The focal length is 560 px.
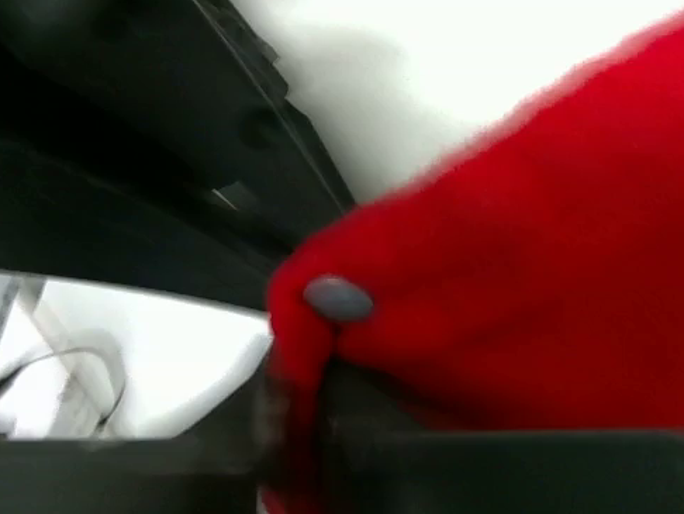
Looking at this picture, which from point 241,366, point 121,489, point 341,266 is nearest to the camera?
point 121,489

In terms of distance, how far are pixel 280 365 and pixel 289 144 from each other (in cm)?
4.2

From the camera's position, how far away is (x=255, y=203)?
10.9 centimetres

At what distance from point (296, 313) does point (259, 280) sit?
11 mm

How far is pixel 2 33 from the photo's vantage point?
7.5cm

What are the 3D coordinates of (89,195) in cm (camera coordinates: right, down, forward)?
(-4.0, -1.0, 8.6)

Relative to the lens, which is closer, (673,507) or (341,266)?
(673,507)

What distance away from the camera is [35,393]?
60.4cm

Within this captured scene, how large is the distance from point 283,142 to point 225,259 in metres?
0.025

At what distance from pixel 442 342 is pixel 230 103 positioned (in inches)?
2.50

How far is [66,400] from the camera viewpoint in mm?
573

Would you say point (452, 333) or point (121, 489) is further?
point (452, 333)

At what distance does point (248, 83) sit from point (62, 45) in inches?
1.14

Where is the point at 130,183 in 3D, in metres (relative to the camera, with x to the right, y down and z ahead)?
(-0.036, -0.012, 0.091)

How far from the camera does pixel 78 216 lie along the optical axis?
3.45 inches

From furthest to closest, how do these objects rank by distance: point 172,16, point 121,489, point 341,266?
point 341,266 > point 172,16 > point 121,489

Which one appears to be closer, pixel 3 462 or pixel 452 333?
pixel 3 462

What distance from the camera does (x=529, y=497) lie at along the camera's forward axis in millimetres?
33

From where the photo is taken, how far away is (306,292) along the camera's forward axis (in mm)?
112

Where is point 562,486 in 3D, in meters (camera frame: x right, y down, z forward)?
(0.013, 0.014, 0.033)

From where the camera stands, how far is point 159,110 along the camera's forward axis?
88 millimetres

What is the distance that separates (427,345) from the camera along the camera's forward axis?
0.116 metres
